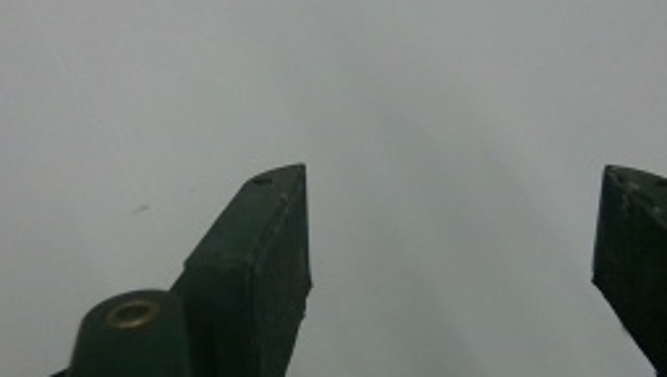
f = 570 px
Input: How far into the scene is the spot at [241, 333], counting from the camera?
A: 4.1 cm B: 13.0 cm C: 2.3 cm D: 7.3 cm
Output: D
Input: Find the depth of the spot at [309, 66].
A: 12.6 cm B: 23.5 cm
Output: B
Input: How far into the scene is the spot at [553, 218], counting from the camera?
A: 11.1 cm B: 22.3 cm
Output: B
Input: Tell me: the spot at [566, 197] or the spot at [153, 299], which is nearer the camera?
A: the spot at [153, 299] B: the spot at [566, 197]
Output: A
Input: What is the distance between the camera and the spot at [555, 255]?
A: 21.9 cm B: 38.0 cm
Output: A
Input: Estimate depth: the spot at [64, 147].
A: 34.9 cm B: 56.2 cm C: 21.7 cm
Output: C
